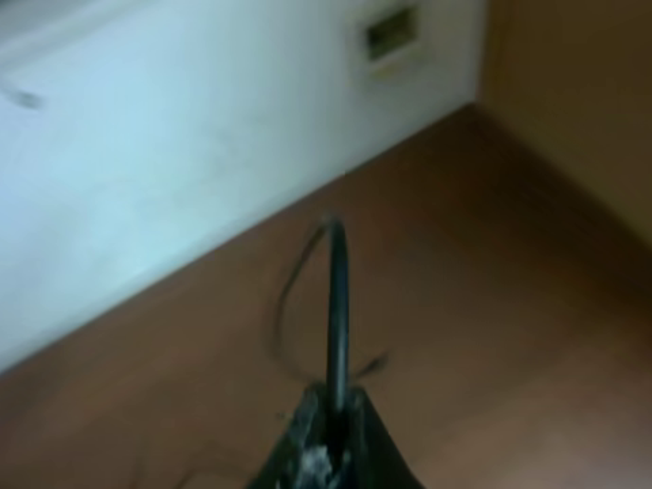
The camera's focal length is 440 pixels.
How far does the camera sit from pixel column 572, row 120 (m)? 0.61 meters
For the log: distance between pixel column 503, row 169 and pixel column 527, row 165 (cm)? 4 centimeters
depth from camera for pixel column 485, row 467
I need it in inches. 19 inches
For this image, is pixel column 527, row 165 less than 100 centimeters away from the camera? Yes
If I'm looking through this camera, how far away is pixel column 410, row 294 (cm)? 61 centimeters
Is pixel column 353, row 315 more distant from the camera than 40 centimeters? Yes
